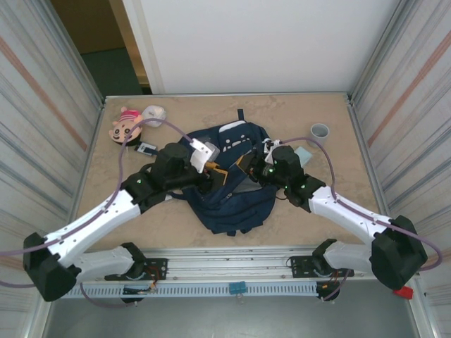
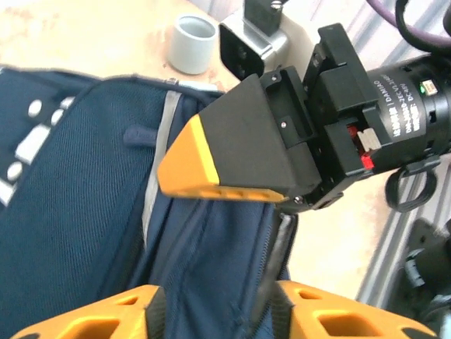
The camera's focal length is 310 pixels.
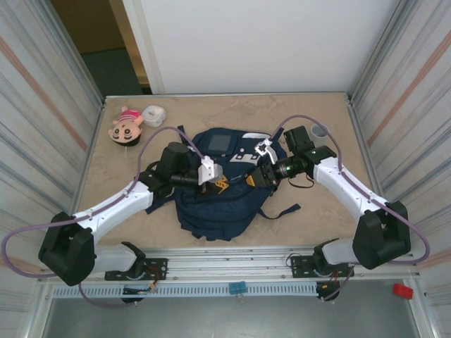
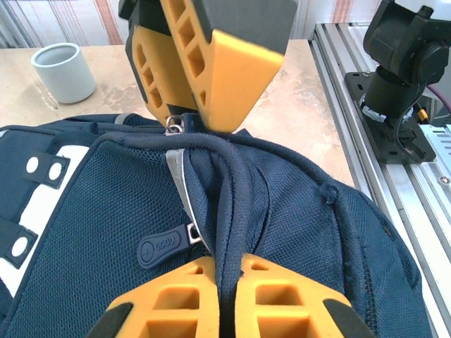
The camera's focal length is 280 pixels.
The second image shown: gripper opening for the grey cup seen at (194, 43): 7.5 centimetres
